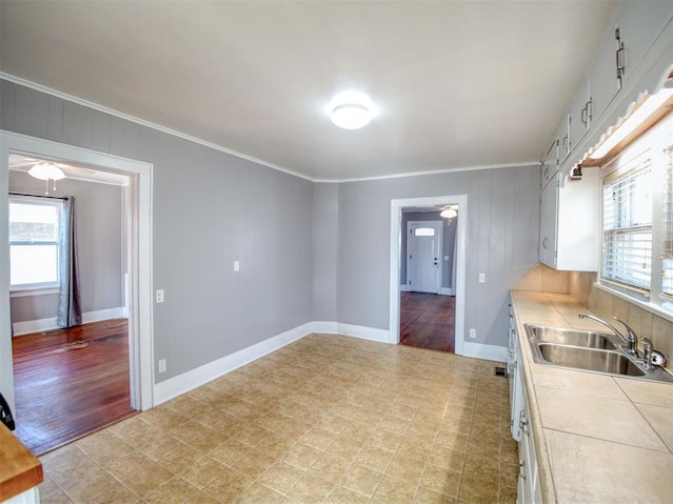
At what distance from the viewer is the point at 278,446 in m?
2.28

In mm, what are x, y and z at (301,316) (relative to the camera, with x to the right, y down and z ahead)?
(-554, 1020, 4841)

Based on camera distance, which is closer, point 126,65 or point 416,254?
point 126,65

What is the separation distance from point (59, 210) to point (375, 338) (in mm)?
5805

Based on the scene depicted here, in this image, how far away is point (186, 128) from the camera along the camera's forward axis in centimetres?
280

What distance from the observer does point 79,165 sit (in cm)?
232

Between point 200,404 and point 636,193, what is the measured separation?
147 inches

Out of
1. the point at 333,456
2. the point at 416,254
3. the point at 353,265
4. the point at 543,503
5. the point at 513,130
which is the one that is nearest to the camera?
the point at 543,503

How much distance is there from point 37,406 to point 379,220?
432 centimetres

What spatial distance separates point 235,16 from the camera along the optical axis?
4.52 feet

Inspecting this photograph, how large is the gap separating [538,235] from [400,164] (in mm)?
1878

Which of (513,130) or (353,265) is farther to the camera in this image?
(353,265)

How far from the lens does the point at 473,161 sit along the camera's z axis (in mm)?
3722

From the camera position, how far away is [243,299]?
3744 mm

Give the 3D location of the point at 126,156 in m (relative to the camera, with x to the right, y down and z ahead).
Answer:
(-1.75, -0.80, 2.55)

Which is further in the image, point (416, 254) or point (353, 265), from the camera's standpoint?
point (416, 254)

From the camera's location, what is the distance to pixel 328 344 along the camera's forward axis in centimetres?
452

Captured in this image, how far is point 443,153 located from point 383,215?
1442mm

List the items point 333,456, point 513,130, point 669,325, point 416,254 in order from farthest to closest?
point 416,254 → point 513,130 → point 333,456 → point 669,325

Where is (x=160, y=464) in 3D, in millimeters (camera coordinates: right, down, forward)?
(-1191, 1440, 2064)

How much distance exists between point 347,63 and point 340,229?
131 inches

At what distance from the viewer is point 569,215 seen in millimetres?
2505

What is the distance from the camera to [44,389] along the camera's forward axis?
310cm
